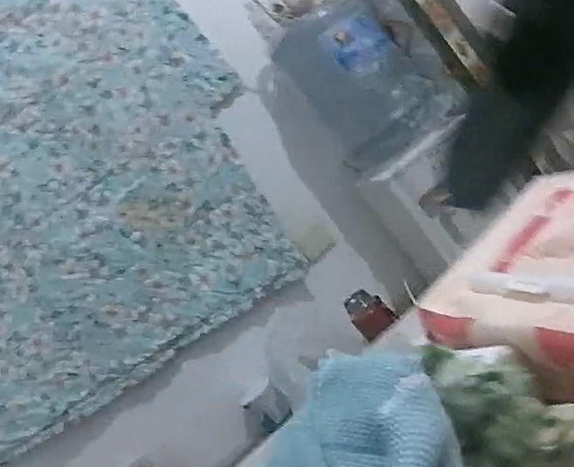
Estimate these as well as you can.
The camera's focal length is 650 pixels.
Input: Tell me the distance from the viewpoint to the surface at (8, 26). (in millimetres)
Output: About 1513 millimetres
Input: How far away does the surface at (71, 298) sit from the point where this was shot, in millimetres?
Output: About 1549 millimetres
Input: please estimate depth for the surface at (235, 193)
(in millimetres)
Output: About 1591 millimetres
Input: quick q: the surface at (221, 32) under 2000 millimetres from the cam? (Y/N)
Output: Y
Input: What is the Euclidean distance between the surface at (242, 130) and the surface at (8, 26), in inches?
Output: About 26.9 inches
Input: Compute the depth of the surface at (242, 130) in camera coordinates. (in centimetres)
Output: About 159.1 centimetres
